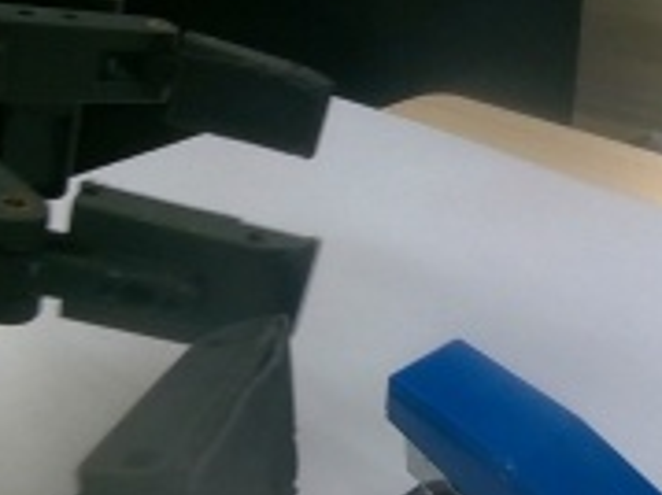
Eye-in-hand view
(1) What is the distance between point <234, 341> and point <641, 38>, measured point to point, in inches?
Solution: Looks like 62.6 inches.
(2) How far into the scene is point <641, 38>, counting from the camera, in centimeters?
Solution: It's about 150.6 centimeters away.
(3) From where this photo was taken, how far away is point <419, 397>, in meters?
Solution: It's about 0.176 meters away.
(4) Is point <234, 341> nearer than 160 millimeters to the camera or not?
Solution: Yes
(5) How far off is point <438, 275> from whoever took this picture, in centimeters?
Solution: 33.3 centimeters from the camera.
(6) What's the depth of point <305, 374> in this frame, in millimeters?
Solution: That's 286 millimeters.
